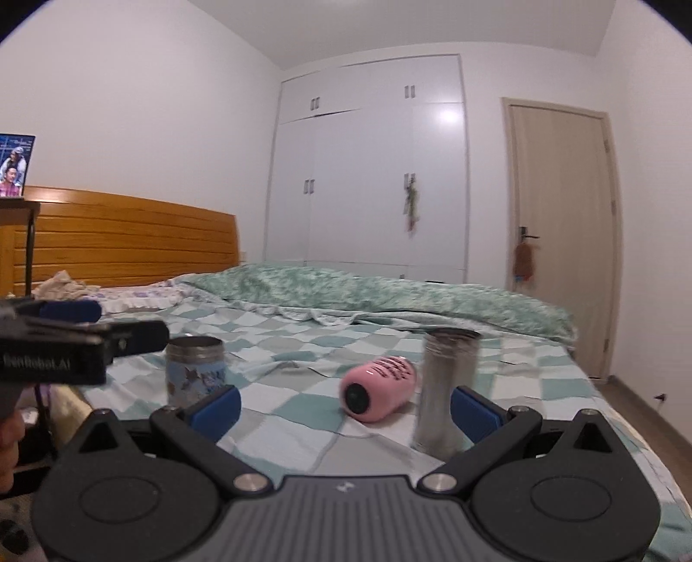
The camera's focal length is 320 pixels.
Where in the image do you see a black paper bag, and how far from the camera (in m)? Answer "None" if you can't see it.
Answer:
None
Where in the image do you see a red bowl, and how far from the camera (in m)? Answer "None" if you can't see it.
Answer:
None
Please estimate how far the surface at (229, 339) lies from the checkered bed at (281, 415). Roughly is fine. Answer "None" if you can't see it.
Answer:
0.5 meters
